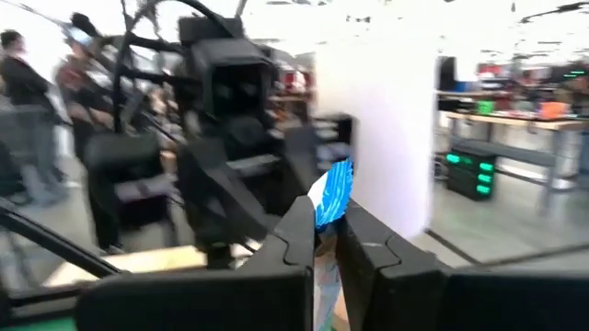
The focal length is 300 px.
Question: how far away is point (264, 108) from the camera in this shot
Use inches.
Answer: 9.3 in or so.

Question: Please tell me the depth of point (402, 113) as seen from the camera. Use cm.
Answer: Somewhere near 35.1 cm.

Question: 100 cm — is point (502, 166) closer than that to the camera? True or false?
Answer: false

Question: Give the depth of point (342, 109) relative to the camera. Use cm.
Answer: About 37.0 cm from the camera.

